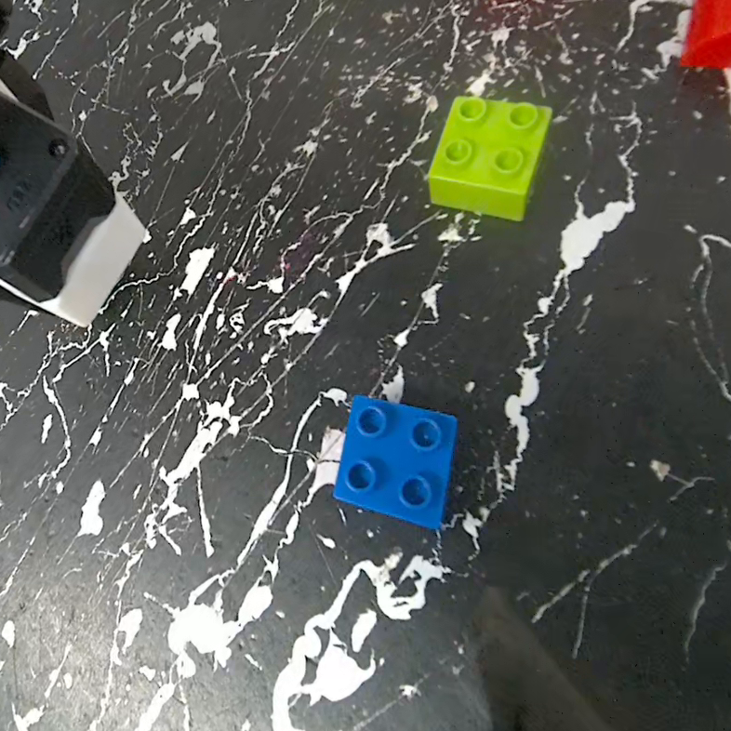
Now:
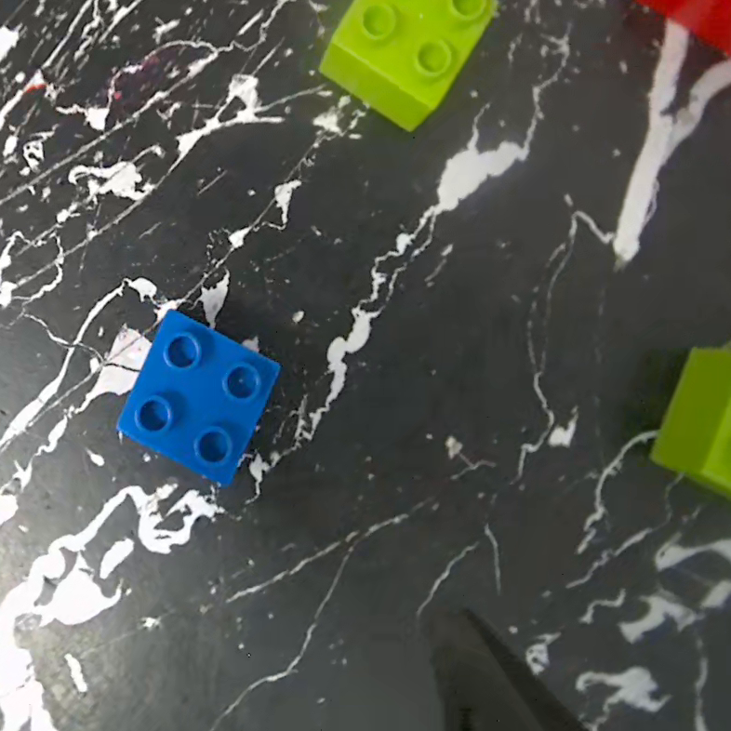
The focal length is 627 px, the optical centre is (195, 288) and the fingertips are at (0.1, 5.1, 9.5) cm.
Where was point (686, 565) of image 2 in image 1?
out of view
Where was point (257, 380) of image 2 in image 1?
[437, 430]
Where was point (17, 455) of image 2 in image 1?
[264, 550]
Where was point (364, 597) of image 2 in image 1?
[617, 637]
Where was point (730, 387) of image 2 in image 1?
out of view
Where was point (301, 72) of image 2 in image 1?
[419, 208]
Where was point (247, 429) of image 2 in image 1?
[443, 477]
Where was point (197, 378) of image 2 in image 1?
[388, 441]
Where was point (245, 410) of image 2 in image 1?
[434, 458]
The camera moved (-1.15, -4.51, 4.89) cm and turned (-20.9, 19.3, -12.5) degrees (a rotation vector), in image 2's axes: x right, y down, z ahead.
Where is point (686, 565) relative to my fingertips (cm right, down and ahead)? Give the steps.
Same point in image 1: out of view, so can't triangulate
Estimated depth ≈ 16.8 cm
Right of the camera ≈ 13.2 cm
Down from the camera ≈ 6.9 cm
From the fingertips = (right, down, depth) - fingertips = (13.2, 6.9, 16.8) - (0.1, 5.1, 9.5) = (13.1, 1.8, 7.3) cm
Would the fingertips close on that exact spot? no
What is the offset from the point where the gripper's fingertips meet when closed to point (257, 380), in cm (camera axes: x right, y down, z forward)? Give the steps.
Same point in image 1: (437, 430)
Lens distortion: small
With the camera's turn undone = (437, 430) rotated by (20.9, -19.3, 12.5) degrees = (203, 219)
Disparity in y = 219 - 380 = -161 px
Pixels from centre = 219 - 288 = -69 px
Depth = (focal length · move down - pixels from centre · move ahead) / disparity = (627 · (-4.51) - (-69) · 4.89) / (-161) = (-2827.77 - (-337.41)) / (-161) = -2490.36 / (-161) = 15.5 cm
Right of the camera ≈ 1.5 cm
Down from the camera ≈ 2.1 cm
From the fingertips = (right, down, depth) - fingertips = (1.5, 2.1, 15.5) - (0.1, 5.1, 9.5) = (1.4, -3.0, 6.0) cm
Would the fingertips close on that exact spot? no
